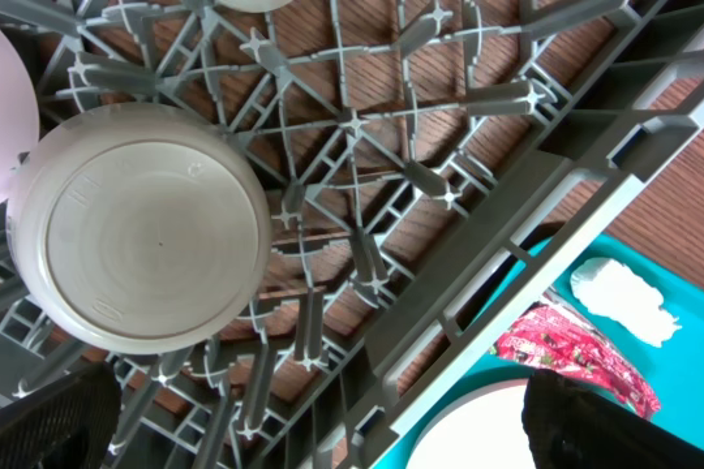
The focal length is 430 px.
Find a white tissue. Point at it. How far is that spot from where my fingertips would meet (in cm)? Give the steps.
Where the fingertips would meet: at (319, 385), depth ≈ 9.5 cm
White tissue: at (618, 297), depth ≈ 27.1 cm
Forward = object depth − fingertip depth = 27.1 − 9.5 = 17.6 cm
Right of the fingertips ≈ 19.1 cm
Down from the fingertips ≈ 0.6 cm
Straight-line distance = √(forward² + right² + down²) = √(17.6² + 19.1² + 0.6²) = 26.0 cm
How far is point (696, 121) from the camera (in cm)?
17.1
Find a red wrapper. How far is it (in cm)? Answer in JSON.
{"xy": [552, 340], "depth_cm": 29.5}
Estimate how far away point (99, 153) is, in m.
0.160
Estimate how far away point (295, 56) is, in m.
0.255
